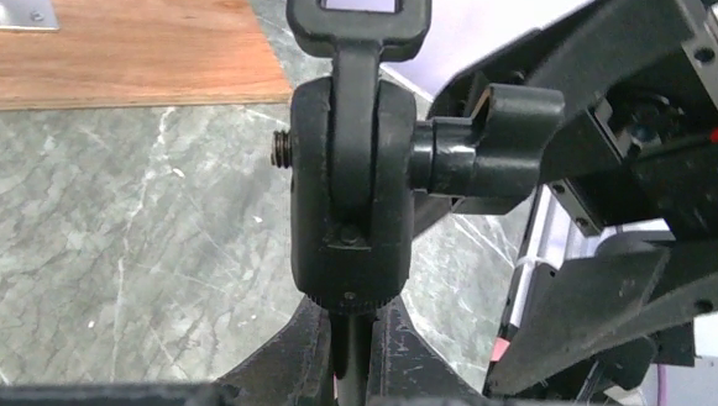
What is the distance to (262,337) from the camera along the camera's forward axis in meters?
0.35

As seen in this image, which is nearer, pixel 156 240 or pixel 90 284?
pixel 90 284

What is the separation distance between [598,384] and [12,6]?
1.646 feet

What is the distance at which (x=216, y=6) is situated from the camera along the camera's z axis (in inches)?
20.00

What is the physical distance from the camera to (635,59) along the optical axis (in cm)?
15.2

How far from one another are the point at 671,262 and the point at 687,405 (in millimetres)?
366

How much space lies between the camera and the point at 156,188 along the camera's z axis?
1.264 feet

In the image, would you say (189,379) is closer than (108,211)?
Yes

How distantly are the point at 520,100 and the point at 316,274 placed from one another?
0.153 feet

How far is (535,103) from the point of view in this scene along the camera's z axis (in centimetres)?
9.2

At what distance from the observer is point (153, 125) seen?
1.368ft

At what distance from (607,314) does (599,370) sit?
0.18 meters

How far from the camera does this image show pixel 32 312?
0.30 metres

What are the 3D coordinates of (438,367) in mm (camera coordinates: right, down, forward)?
(13, 27, 86)

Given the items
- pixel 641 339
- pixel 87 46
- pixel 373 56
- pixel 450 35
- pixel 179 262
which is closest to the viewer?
pixel 373 56

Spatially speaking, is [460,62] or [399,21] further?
[460,62]

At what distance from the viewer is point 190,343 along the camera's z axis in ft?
1.08

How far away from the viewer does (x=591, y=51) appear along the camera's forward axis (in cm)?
15.6

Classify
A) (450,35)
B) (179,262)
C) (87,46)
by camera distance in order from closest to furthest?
(179,262) < (87,46) < (450,35)

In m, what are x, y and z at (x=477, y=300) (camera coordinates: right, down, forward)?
(0.101, 0.083, 0.444)

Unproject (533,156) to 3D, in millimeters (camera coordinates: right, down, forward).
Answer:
(32, -9, 98)

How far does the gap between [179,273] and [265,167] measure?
0.390 ft

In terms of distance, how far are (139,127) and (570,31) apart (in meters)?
0.34
